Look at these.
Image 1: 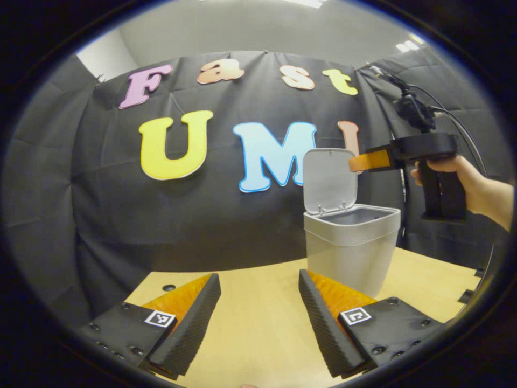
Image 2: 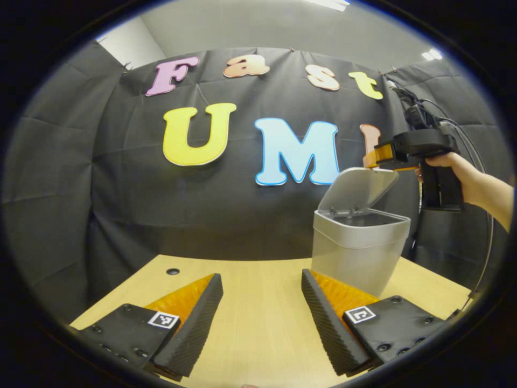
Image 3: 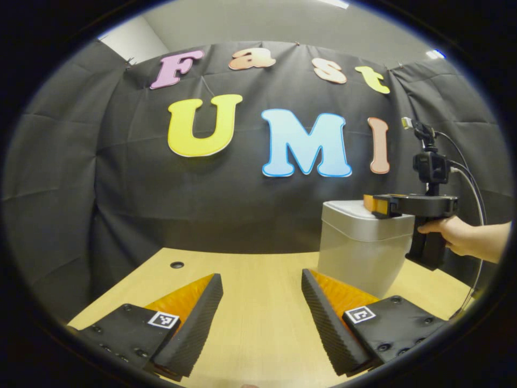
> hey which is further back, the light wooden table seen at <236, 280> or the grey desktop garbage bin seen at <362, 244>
the light wooden table
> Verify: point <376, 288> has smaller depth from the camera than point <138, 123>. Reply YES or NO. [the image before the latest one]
YES
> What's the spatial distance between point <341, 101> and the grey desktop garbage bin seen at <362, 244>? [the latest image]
~30.8 inches
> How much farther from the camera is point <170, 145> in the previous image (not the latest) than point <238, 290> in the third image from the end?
5.7 inches
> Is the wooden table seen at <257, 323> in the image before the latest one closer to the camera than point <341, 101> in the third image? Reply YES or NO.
YES
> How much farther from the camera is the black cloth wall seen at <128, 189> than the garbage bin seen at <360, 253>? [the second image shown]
~14.4 inches
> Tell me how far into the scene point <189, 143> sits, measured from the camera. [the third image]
~25.7 inches
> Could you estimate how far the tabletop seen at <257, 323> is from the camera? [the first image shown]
~12.9 inches
